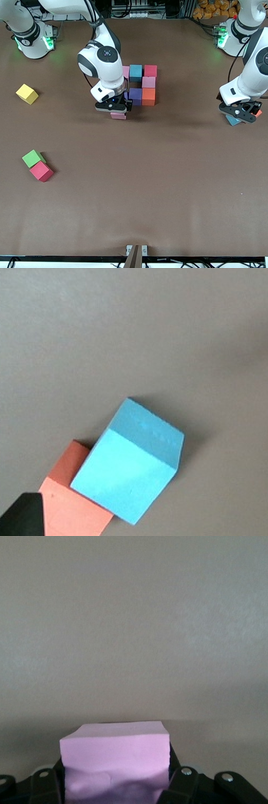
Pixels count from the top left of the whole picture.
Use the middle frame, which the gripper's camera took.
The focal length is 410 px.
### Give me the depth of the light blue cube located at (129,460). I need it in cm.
Roughly 30.8 cm.

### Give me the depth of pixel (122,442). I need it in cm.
Roughly 30.4 cm.

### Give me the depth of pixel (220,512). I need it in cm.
Roughly 38.0 cm.

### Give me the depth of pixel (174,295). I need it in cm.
Roughly 31.3 cm.

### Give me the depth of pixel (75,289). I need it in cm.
Roughly 32.6 cm.

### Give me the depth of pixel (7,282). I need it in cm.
Roughly 33.4 cm.

